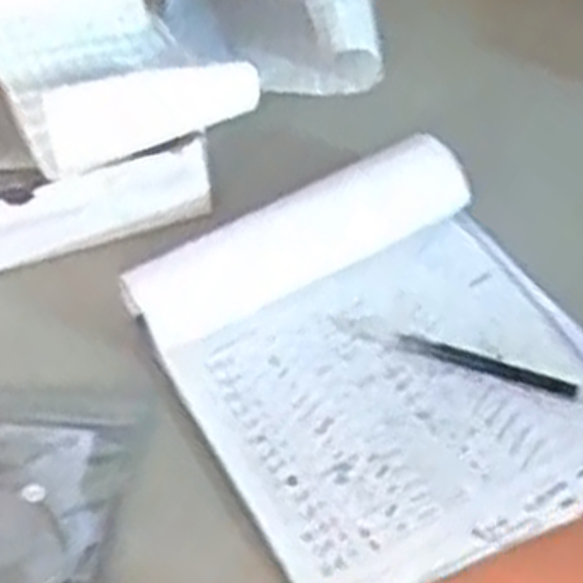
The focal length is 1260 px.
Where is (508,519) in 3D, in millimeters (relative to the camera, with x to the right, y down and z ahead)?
(113, 117, 666)

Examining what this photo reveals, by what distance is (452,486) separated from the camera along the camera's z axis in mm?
677

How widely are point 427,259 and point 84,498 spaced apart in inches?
10.03

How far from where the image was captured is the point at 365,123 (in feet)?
2.835

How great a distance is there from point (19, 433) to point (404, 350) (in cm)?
22.2

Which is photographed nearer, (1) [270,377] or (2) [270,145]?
(1) [270,377]

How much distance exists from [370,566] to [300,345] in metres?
0.146

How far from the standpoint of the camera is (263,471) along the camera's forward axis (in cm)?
69.1

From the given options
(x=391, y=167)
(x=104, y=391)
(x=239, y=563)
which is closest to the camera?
(x=239, y=563)

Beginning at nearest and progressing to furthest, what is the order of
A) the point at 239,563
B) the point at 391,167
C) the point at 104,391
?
the point at 239,563, the point at 104,391, the point at 391,167

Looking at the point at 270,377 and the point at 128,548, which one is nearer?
the point at 128,548

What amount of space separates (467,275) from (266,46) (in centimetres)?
27.0

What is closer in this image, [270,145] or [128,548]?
[128,548]

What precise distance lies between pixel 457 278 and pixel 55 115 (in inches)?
10.32

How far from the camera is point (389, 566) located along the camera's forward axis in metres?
0.652

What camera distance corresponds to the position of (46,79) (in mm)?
804

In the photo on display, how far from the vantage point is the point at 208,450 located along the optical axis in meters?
0.699

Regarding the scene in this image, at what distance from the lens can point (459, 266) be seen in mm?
783

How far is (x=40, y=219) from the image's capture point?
76.1 cm

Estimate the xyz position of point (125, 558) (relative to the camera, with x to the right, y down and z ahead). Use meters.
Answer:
(-0.083, 0.133, 0.657)

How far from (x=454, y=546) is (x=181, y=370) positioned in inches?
7.26

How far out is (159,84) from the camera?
2.440 feet

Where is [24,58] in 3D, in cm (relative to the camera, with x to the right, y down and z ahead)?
(-17.0, -14.8, 79.7)
